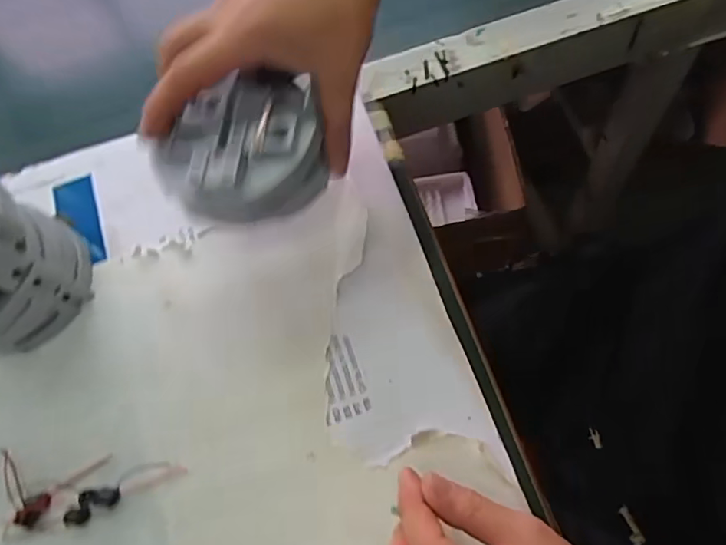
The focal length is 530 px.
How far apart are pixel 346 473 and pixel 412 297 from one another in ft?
0.41

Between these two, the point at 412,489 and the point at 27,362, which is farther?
the point at 27,362

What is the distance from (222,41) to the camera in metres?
0.31

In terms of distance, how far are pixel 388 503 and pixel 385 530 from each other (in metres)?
0.02

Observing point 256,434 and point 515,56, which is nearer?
point 256,434

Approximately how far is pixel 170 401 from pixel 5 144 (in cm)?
57.8

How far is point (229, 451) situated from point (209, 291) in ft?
0.38

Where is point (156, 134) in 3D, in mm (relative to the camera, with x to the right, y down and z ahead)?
(-118, -78, 328)

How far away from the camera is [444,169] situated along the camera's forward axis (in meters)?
0.99

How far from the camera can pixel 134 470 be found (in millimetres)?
346

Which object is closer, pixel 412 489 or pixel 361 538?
pixel 412 489

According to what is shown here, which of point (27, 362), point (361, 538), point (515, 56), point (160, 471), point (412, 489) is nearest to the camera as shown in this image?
point (412, 489)

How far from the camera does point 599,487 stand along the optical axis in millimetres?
433

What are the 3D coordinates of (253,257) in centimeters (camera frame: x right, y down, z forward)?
(-7.9, -1.0, 40.3)

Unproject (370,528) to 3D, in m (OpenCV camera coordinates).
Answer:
(0.006, 0.157, 0.311)

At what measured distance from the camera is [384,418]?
33.8cm

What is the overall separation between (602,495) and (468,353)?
216 millimetres

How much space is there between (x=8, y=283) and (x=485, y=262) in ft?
2.15

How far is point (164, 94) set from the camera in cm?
31.8

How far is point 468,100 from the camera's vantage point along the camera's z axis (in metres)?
0.47

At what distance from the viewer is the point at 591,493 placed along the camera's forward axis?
1.432 ft

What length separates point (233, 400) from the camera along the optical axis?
0.36 meters

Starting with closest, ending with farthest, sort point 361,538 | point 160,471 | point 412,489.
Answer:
1. point 412,489
2. point 361,538
3. point 160,471
